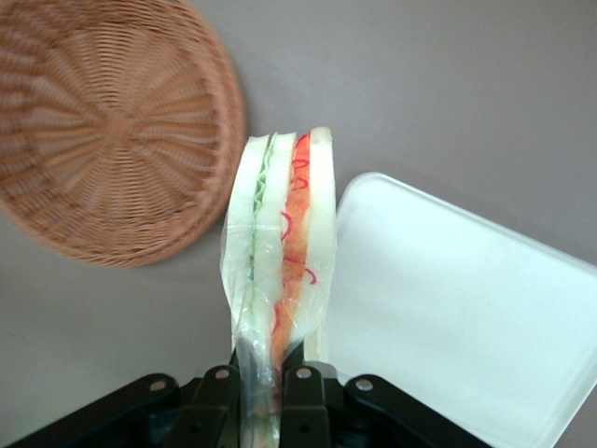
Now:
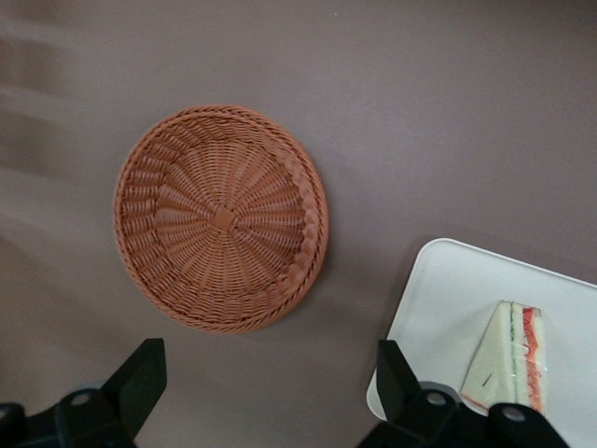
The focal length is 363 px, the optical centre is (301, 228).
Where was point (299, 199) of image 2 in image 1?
[213, 111]
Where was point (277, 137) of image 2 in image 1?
[186, 20]
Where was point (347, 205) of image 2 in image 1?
[272, 126]
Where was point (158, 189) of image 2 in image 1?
[30, 79]
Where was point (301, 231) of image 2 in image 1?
[214, 152]
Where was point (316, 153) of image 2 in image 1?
[239, 57]
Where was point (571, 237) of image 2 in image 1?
[508, 184]
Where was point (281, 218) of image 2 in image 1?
[190, 133]
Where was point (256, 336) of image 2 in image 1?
[155, 275]
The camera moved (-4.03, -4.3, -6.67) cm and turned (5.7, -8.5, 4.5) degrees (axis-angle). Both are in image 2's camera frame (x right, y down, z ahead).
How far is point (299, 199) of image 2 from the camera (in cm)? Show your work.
In image 1: (213, 111)
Lens distortion: small
With the camera's turn undone = (213, 111) rotated by (-5.7, 8.5, -4.5) degrees = (263, 157)
Parallax in y = 157 − 199 = -42 px
Pixels from centre = 157 − 228 = -71 px
Depth = (focal length × move down − pixels from centre × move ahead) / parallax = (363 × (-4.3) − (-71) × (-6.67)) / (-42) = (-1560.9 − 473.57) / (-42) = -2034.47 / (-42) = 48.4 cm
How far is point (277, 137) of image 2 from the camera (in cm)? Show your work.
In image 1: (186, 20)
Lens distortion: small
With the camera's turn undone = (186, 20) rotated by (-5.7, 8.5, -4.5) degrees = (234, 79)
Parallax in y = 79 − 137 = -58 px
Pixels from centre = 79 − 228 = -149 px
Depth = (focal length × move down − pixels from centre × move ahead) / parallax = (363 × (-4.3) − (-149) × (-6.67)) / (-58) = (-1560.9 − 993.83) / (-58) = -2554.73 / (-58) = 44.0 cm
